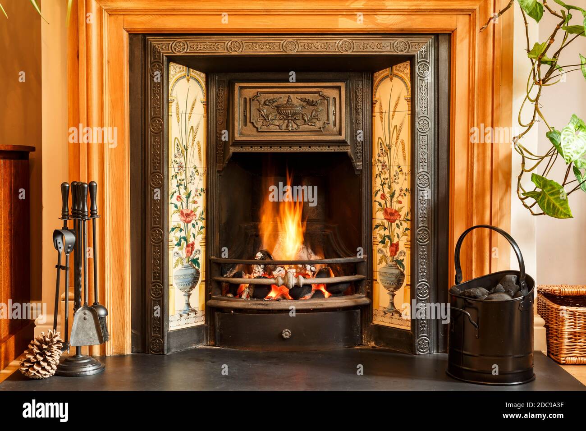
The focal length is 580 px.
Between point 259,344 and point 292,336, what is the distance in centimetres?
16

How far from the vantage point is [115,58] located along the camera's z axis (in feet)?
8.46

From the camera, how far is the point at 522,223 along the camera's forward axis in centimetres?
262

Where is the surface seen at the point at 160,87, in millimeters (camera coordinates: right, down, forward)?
(-596, -574, 2619)

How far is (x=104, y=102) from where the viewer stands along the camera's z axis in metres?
2.57

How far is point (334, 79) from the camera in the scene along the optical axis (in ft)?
9.11

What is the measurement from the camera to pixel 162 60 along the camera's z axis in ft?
8.54

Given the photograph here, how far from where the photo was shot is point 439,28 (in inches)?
102

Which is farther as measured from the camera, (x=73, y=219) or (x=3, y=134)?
(x=3, y=134)

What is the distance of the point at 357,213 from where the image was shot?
285cm

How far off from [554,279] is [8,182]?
9.38 ft

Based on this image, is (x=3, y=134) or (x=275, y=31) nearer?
(x=275, y=31)

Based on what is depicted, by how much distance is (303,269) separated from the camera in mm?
2910

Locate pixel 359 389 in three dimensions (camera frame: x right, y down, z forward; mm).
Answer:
(248, 649, 2176)

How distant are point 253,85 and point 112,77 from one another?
635 mm

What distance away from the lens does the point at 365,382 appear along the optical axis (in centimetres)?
225

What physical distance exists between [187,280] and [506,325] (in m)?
1.42

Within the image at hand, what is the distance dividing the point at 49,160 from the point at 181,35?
84 centimetres

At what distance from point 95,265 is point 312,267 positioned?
1.06m

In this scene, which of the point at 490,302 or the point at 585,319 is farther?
the point at 585,319

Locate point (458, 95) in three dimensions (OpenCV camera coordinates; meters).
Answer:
(0.74, -0.53, 2.60)
